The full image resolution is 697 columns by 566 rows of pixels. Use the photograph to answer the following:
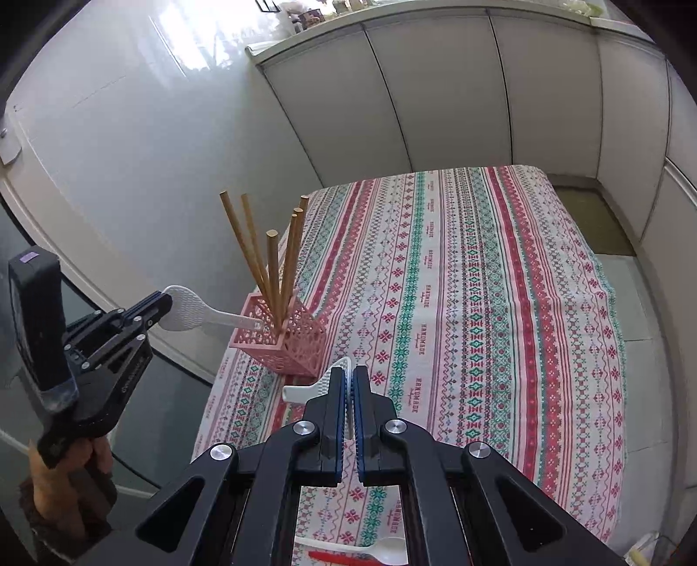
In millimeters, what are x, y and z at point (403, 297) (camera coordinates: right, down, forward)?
(76, -12, 377)

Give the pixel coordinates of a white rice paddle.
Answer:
(307, 390)

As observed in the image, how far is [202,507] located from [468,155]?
3.560 ft

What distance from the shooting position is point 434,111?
0.703 m

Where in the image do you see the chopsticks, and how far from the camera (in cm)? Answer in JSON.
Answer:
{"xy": [272, 278], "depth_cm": 24.3}

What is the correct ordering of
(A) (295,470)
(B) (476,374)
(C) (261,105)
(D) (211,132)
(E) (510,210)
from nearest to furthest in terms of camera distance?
(A) (295,470), (B) (476,374), (E) (510,210), (D) (211,132), (C) (261,105)

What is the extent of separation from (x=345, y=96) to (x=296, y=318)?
33.70 inches

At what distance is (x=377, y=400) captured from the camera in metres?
0.099

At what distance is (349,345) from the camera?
35.7 cm

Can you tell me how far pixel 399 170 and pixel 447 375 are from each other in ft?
2.988

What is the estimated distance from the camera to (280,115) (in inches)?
31.32

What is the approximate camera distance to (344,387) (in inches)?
4.37

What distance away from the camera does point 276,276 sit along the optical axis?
0.242 meters

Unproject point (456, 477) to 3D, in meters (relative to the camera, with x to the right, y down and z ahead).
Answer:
(0.031, 0.050, 0.062)

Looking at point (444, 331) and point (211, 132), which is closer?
point (444, 331)

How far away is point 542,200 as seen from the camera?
14.84 inches

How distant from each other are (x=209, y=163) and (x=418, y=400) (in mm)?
709

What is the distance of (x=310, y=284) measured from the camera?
45.5 centimetres

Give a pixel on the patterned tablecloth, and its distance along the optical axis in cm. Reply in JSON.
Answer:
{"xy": [479, 304], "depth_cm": 32.4}

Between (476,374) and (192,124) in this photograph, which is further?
(192,124)
